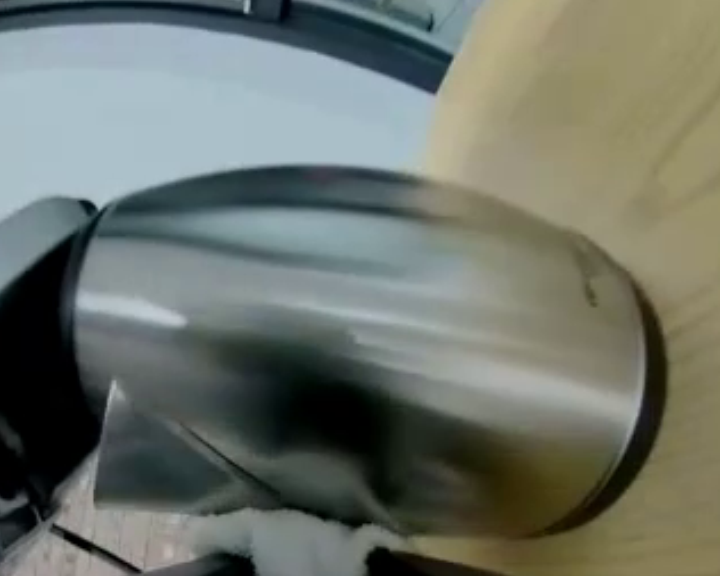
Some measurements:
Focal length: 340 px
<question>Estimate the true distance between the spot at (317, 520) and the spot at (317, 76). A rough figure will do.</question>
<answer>84 cm.</answer>
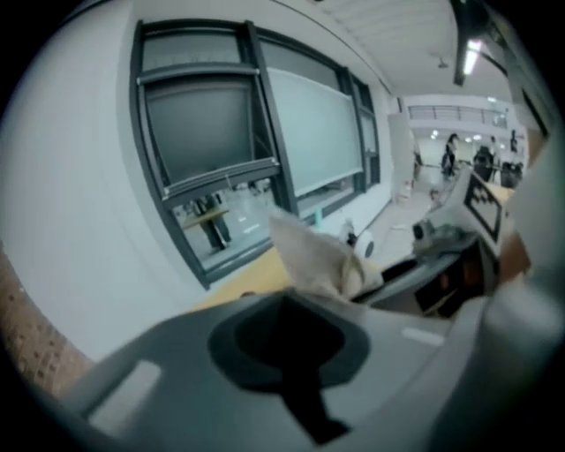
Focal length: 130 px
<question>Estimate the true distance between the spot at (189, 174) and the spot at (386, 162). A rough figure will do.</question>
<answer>331 cm.</answer>
